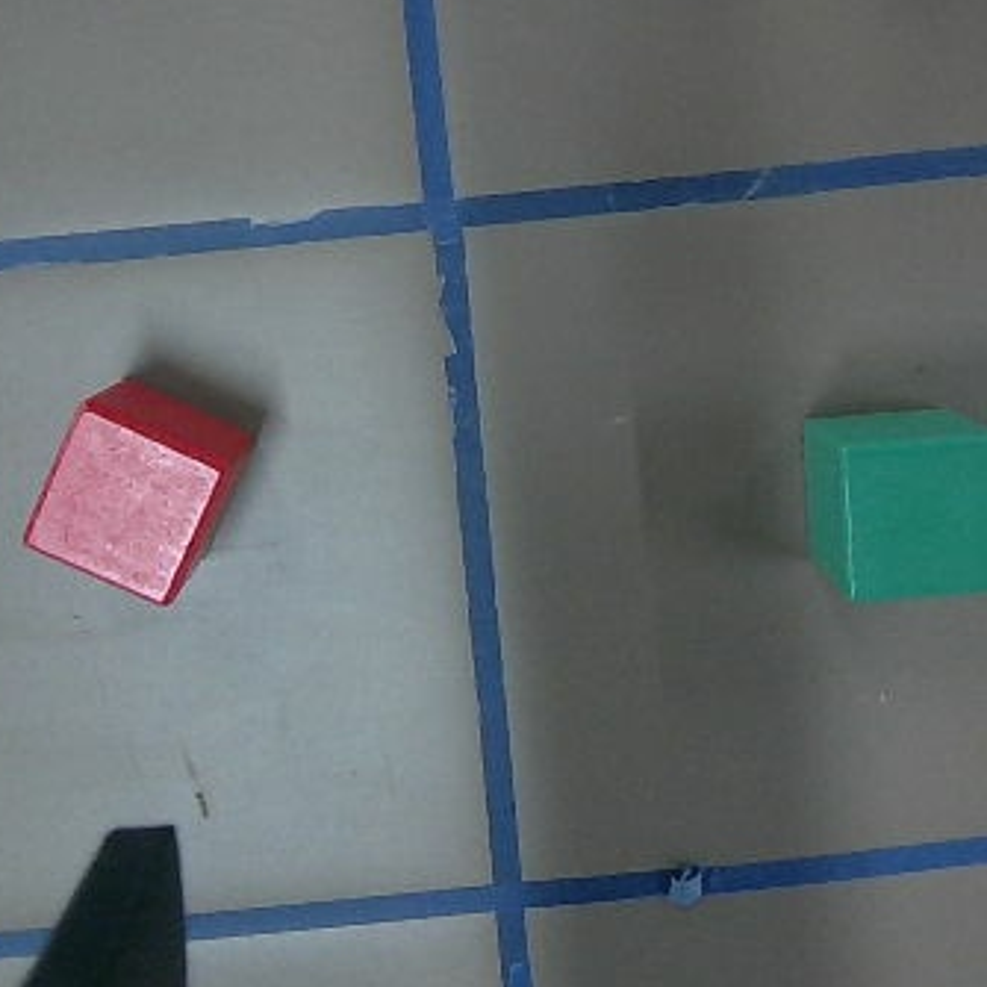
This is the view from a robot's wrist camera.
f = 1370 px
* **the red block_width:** 0.051 m.
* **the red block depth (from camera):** 0.408 m.
